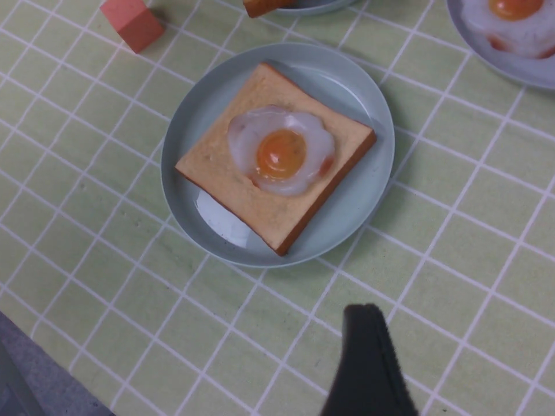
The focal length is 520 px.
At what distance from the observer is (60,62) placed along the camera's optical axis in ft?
1.680

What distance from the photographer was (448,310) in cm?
36.1

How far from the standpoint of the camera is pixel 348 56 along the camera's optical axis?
439 mm

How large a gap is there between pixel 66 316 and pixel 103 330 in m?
0.037

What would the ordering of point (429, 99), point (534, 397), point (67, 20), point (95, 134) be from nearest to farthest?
point (534, 397) → point (429, 99) → point (95, 134) → point (67, 20)

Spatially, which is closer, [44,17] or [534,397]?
[534,397]

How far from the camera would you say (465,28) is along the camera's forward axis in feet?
1.349

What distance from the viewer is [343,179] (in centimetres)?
40.4

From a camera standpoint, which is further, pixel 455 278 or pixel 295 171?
pixel 295 171

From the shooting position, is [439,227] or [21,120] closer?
[439,227]

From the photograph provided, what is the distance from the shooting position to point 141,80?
19.01 inches

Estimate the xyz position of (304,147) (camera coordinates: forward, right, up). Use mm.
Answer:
(398, 21, 46)

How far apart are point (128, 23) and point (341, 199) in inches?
9.65

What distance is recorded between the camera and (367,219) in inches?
15.50

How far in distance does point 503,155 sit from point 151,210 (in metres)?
0.277

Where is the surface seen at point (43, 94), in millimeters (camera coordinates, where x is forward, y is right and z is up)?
(506, -226, 110)

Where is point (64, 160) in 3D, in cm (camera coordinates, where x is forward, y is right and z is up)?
(47.6, -19.4, 4.3)

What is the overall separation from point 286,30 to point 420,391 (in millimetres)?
310

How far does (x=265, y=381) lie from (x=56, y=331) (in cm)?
18.2

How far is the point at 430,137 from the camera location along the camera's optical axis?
1.315 ft

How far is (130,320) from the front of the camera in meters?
0.414

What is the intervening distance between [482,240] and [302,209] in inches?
5.03

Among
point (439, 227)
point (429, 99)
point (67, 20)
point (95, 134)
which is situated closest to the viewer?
point (439, 227)
